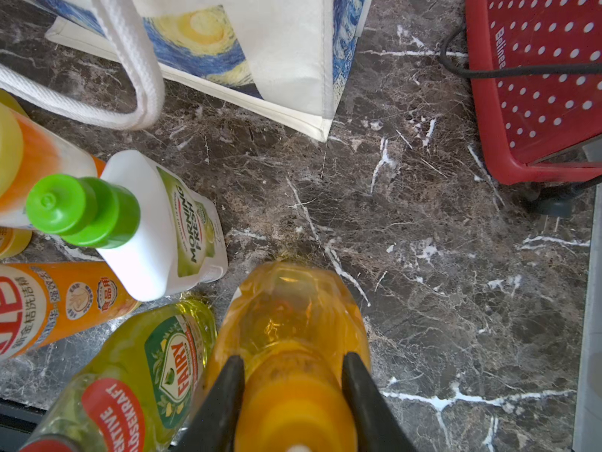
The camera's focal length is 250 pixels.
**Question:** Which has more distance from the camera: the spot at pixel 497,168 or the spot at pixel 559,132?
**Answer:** The spot at pixel 497,168

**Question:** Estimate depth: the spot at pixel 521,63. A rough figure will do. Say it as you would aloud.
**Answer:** Two hundred seventy-four millimetres

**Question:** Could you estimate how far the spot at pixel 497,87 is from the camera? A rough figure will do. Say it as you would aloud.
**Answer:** Three hundred four millimetres

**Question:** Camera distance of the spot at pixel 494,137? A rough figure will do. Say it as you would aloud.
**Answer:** Three hundred seven millimetres

